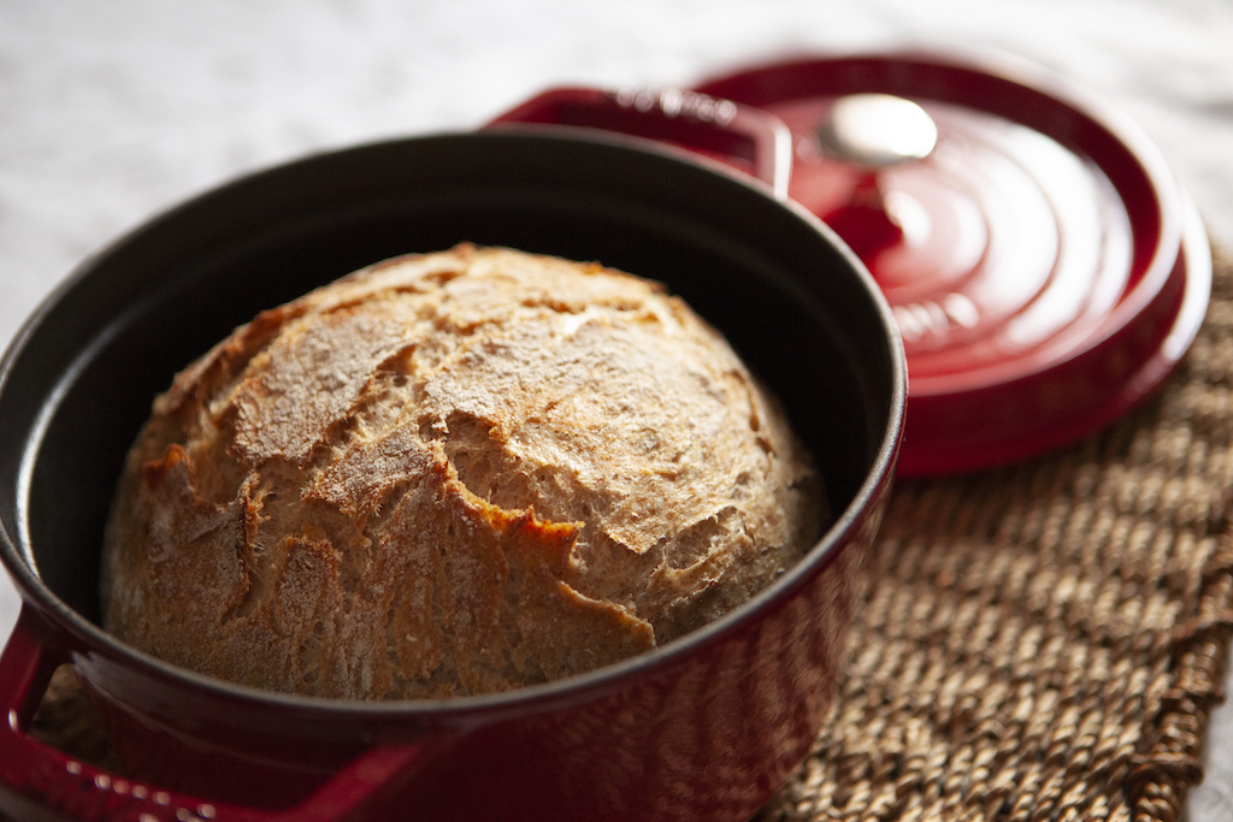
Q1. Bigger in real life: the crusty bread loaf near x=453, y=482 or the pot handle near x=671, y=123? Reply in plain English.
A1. The crusty bread loaf, at its longest.

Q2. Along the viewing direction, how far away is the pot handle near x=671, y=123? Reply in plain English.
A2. The depth is 0.586 m.

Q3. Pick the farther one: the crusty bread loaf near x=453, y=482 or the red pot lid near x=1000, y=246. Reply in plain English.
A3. My answer is the red pot lid.

